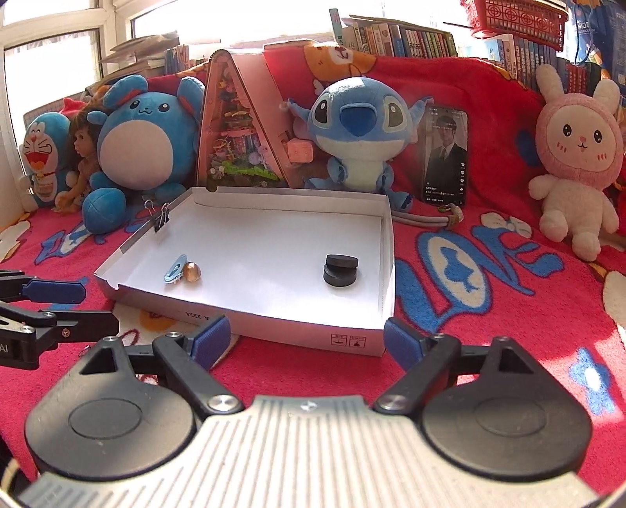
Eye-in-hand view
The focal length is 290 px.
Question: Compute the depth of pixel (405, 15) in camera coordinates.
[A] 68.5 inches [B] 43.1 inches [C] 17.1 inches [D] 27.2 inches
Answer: C

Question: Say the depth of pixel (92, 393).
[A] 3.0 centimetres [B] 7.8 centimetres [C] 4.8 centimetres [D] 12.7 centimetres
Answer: C

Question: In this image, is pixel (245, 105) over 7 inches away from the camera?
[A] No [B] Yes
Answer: B

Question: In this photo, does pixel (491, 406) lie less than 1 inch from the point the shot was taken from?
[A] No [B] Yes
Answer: A

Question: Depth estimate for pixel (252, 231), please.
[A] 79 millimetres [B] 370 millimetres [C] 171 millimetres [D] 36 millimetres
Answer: B

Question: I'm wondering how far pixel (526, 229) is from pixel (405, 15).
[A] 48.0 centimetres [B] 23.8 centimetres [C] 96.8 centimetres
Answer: A

